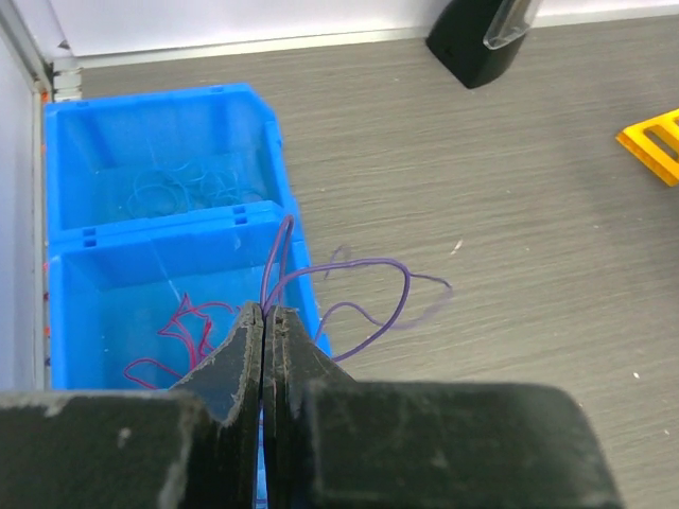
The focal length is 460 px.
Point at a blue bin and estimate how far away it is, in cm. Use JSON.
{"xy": [161, 158], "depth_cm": 55.4}
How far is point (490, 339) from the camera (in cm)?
51.5
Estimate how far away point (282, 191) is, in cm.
50.1
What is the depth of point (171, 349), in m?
0.484
